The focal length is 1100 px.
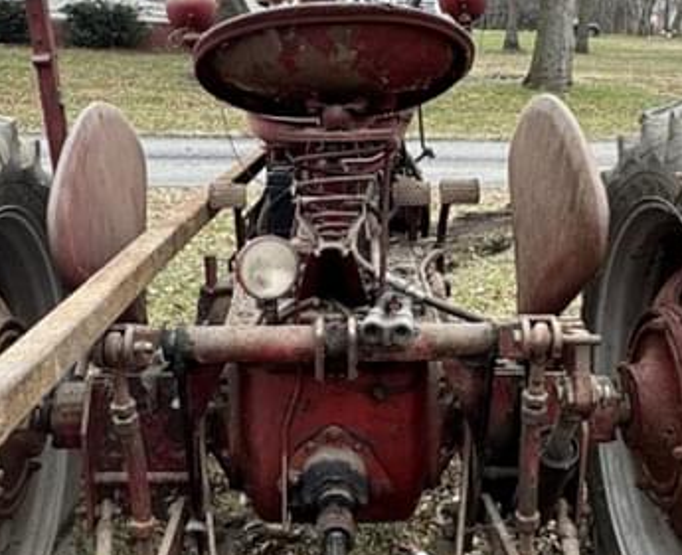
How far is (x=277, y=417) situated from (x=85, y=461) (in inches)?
18.6

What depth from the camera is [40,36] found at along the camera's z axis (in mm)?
3244

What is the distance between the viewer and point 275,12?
2.41m

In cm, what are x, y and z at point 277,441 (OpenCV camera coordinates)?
(-15, 40, 264)

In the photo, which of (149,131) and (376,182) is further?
(149,131)

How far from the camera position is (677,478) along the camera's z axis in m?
2.86

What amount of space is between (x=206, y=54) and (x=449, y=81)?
24.4 inches

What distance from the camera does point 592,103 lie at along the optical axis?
18465mm

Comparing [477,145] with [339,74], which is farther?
[477,145]

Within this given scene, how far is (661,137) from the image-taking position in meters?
2.98

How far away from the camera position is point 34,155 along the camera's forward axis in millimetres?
3322

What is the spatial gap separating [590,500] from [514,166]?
1076 millimetres

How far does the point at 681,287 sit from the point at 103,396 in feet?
5.25

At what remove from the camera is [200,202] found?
3.60 meters

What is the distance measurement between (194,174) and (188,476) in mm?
8160

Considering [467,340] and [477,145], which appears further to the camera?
[477,145]

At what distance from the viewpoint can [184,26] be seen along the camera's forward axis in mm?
3779

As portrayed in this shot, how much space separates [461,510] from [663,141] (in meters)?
1.12

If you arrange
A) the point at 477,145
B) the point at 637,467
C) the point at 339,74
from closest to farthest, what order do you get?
1. the point at 339,74
2. the point at 637,467
3. the point at 477,145

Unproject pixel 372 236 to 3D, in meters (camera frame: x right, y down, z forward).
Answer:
(0.08, -0.11, 2.90)

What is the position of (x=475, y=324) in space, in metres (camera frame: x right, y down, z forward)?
(0.29, 0.10, 2.40)

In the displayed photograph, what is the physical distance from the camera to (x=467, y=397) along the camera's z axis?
107 inches

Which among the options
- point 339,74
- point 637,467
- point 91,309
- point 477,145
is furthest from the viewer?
point 477,145
